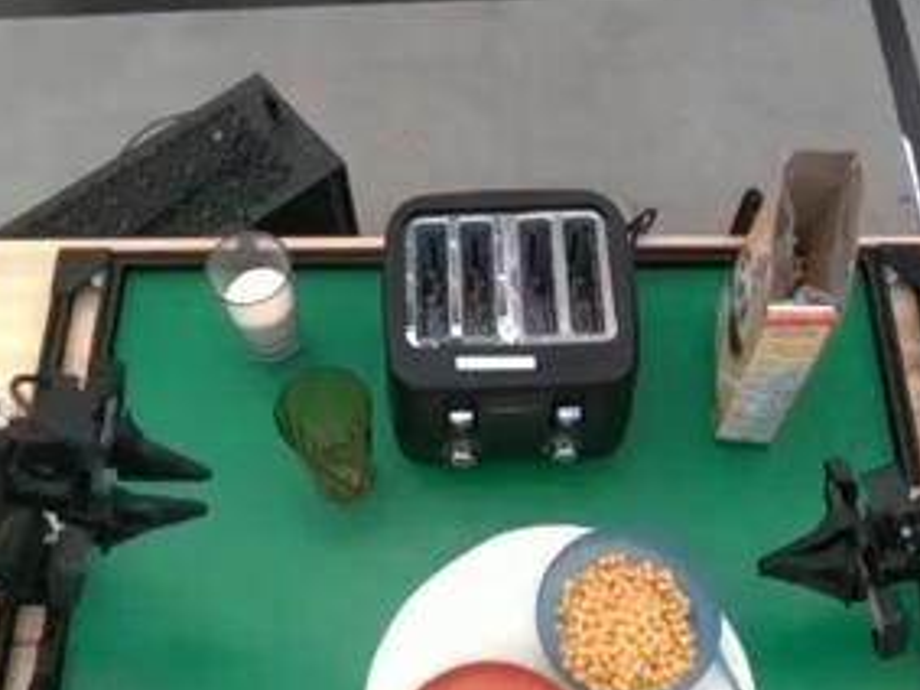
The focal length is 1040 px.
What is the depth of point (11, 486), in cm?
72.1
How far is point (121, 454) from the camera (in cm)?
77.8
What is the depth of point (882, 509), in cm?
81.0
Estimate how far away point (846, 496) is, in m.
0.916
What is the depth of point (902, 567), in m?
0.848
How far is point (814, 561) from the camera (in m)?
0.864
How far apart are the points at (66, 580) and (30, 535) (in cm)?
26.8
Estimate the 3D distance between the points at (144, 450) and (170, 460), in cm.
2.0
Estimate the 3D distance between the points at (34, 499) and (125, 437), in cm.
7.5
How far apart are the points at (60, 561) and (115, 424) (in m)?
0.131
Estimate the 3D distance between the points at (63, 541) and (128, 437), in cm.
9.5
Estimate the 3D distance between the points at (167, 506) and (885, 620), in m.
0.547
